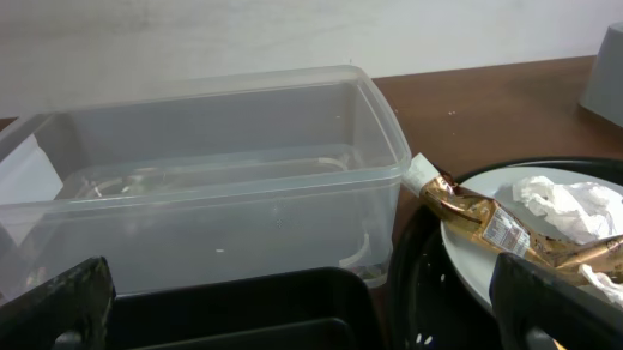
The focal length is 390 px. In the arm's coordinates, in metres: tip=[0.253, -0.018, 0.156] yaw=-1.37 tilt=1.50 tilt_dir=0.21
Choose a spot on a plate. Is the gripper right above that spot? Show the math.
Plate: pixel (473, 259)
Spot straight below the gripper: below the image
Offset right in the image ~ 0.116 m
Offset up in the image ~ 0.141 m
Image right, in the arm's axes = (cos(yaw), sin(yaw)) = (cos(-1.37), sin(-1.37)) = (0.199, -0.980)
Image up, in the arm's axes = (-sin(yaw), cos(yaw)) = (0.980, 0.199)
Move = offset right * image right + offset up * image up = 0.116 * (0.199, -0.980) + 0.141 * (0.980, 0.199) = (0.161, -0.086) m
Target = tip + move = (0.253, -0.018) + (0.161, -0.086) = (0.414, -0.104) m
Distance to move = sqrt(0.161**2 + (-0.086)**2) = 0.183 m
Lined up (within 0.02 m)? 0.183 >= 0.02, so no
